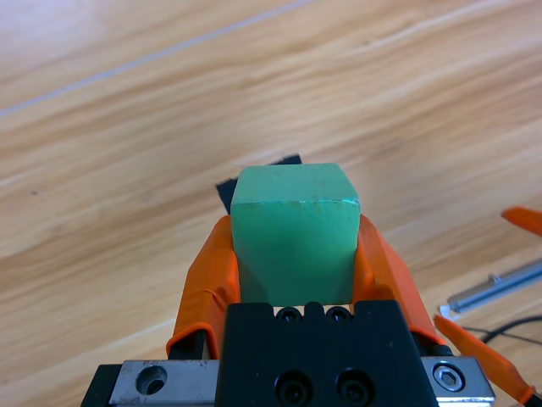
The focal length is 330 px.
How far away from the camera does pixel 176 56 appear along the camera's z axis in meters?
0.36

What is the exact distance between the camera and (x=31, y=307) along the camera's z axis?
38.0cm

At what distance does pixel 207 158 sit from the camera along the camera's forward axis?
378 millimetres

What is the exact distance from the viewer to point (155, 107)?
0.36 m

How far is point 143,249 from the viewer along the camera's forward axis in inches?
15.12

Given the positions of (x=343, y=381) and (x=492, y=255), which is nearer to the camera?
(x=343, y=381)

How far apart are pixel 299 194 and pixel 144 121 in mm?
308

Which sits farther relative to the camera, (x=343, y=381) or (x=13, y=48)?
(x=13, y=48)

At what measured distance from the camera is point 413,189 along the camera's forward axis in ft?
1.33

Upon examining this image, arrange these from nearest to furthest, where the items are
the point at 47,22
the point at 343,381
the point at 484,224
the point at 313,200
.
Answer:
the point at 343,381
the point at 313,200
the point at 47,22
the point at 484,224

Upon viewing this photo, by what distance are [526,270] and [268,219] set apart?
0.48m

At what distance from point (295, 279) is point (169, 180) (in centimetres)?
29.2

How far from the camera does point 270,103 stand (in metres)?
0.38

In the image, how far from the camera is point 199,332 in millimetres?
86

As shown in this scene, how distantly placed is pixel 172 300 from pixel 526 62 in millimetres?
514

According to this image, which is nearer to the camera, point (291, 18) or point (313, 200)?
point (313, 200)

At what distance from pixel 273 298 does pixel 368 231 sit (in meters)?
0.04

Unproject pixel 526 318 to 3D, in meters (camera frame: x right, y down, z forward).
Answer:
(0.346, 0.152, 0.445)

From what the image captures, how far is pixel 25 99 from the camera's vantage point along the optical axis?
351 millimetres

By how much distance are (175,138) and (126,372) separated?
1.069ft

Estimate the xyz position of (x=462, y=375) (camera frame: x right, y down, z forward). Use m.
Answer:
(0.041, 0.036, 0.071)

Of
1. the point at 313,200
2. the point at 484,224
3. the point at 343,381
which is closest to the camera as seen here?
the point at 343,381

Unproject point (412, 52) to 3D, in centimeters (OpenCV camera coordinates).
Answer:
(16.5, -17.9, 38.4)
